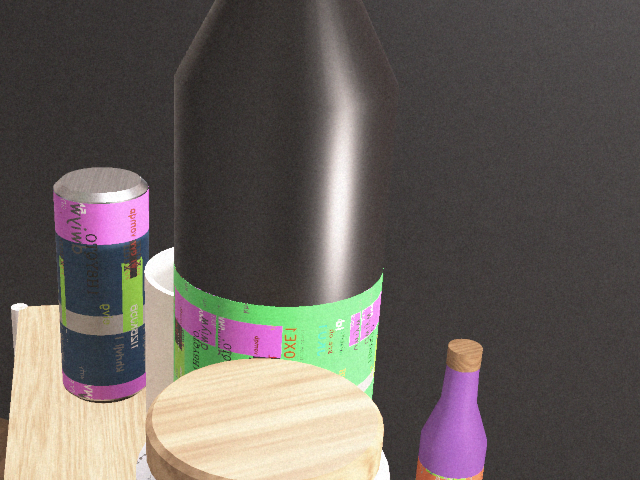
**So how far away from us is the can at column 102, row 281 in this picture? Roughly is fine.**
It's roughly 0.55 m from the lens.

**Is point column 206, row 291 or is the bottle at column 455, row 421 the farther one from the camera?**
The bottle at column 455, row 421 is further.

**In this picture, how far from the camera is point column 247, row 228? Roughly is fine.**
Depth: 0.36 m.

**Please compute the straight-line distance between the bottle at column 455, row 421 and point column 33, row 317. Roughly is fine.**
Around 0.38 m.

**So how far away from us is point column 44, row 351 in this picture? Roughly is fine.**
0.64 m from the camera.

